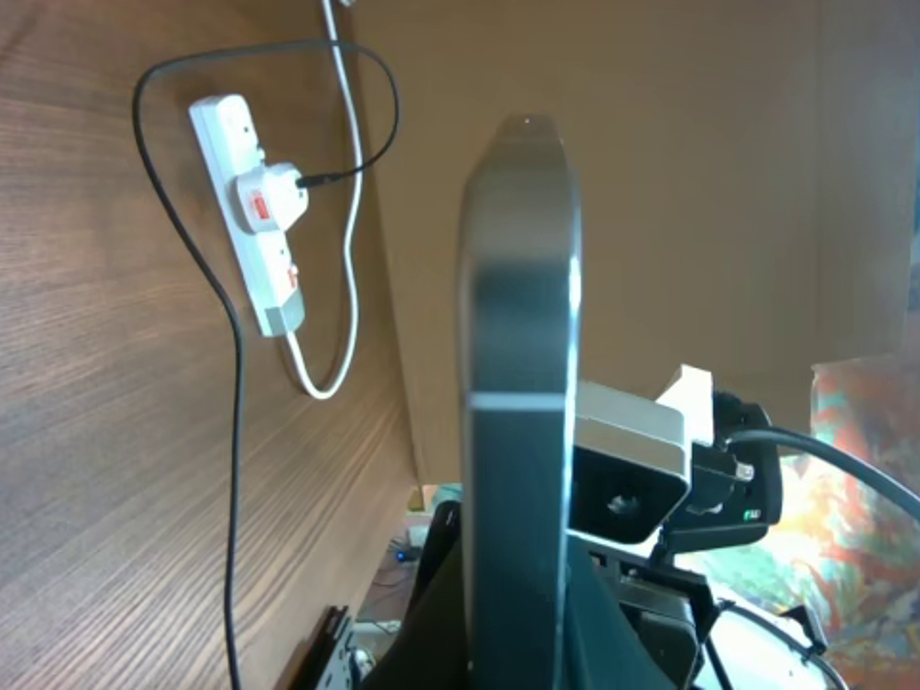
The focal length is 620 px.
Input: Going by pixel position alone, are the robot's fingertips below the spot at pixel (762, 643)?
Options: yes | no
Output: no
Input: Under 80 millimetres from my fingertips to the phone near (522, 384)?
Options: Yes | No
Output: Yes
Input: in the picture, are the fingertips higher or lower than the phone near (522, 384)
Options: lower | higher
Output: lower
